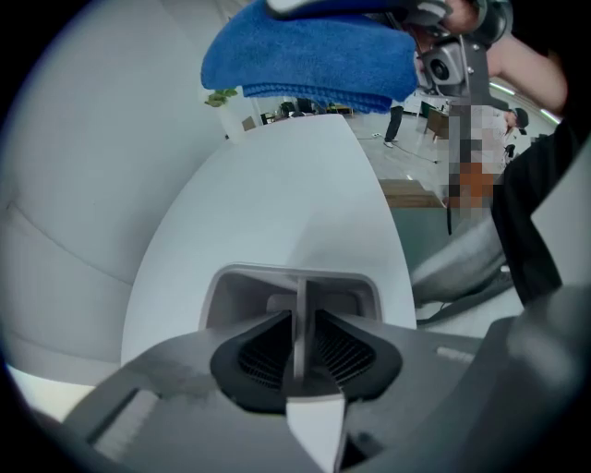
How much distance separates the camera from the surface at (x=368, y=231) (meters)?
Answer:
Approximately 0.180 meters.
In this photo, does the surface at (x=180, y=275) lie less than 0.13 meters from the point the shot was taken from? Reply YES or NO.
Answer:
NO
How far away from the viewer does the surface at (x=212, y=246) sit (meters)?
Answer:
0.232 meters.
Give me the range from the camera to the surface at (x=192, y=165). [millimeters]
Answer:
Maybe 566 millimeters.
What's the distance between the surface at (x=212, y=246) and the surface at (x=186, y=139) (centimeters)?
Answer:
Looks like 71.7 centimeters.
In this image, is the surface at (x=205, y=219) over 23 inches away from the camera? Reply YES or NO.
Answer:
NO
